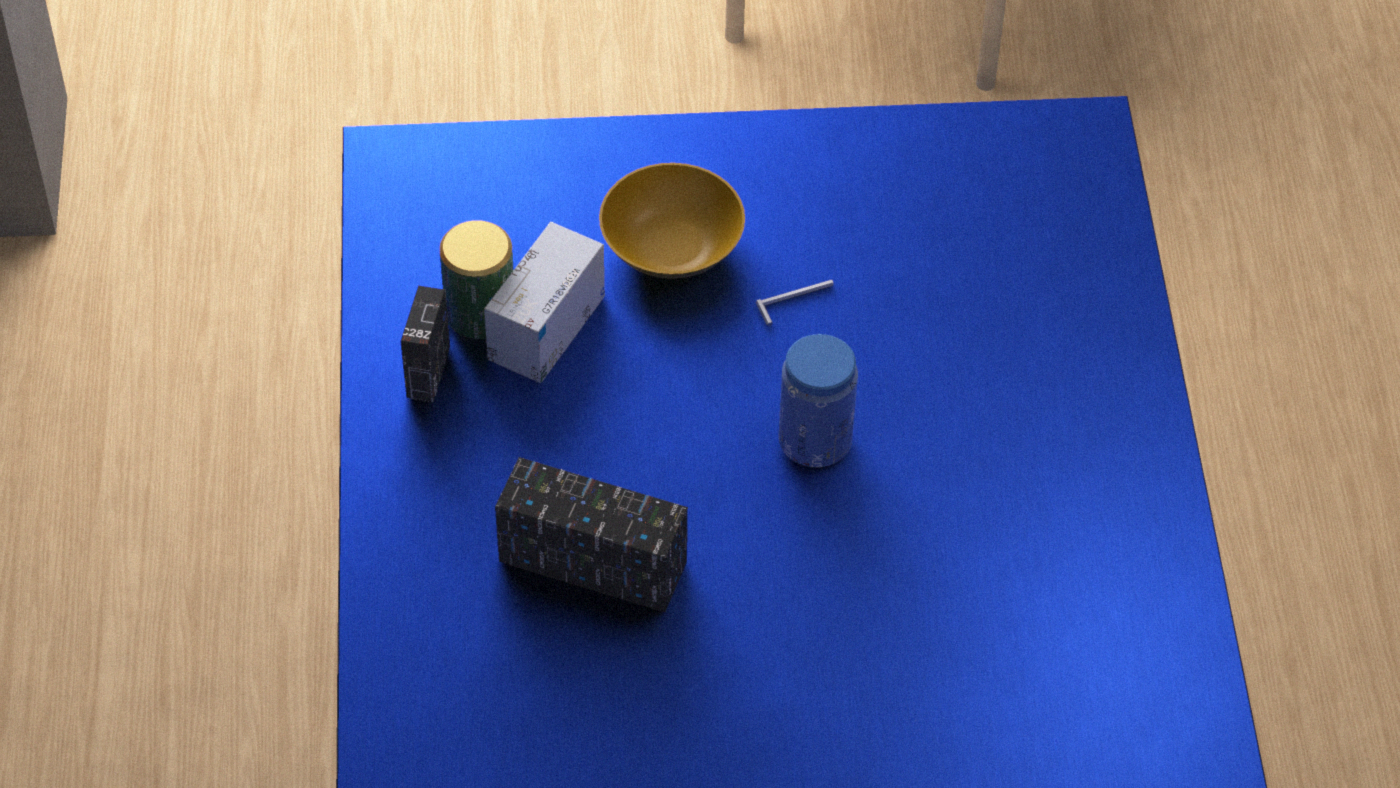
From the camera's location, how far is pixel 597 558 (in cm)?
291.1

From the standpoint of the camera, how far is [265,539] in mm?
3967

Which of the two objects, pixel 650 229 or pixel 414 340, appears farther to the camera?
pixel 650 229

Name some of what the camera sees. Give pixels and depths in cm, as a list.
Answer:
- hex key [787,296]: 317.9 cm
- bowl [672,219]: 324.2 cm

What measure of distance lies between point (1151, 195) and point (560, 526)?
66.93 inches

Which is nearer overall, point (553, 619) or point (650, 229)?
point (553, 619)

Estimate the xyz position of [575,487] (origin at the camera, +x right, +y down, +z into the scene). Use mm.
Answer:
(-119, 90, 2916)

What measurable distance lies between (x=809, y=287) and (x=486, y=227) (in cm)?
34.9

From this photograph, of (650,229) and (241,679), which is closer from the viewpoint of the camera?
(650,229)

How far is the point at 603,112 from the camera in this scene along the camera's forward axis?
4430 mm

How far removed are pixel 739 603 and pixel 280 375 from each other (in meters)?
1.346

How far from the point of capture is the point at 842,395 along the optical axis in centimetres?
296.5

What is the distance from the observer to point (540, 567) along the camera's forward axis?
2.959 m

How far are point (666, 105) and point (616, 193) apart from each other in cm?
124.1

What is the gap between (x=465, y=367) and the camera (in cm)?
312.3

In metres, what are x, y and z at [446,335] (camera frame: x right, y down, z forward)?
(-0.259, -0.060, 3.109)

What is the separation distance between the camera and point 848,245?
10.592 ft

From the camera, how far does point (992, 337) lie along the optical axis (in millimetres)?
3155
